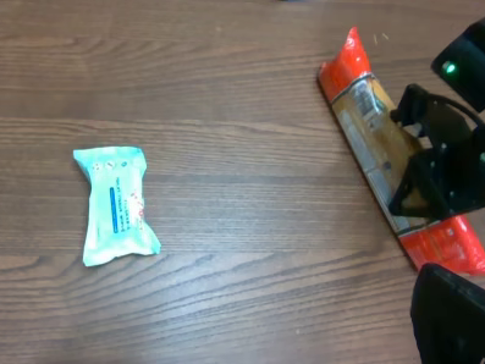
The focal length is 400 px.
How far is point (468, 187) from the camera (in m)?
0.358
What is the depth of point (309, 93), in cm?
53.7
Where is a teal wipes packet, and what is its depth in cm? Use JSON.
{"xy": [120, 236], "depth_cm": 39.8}
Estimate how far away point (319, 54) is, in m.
0.566
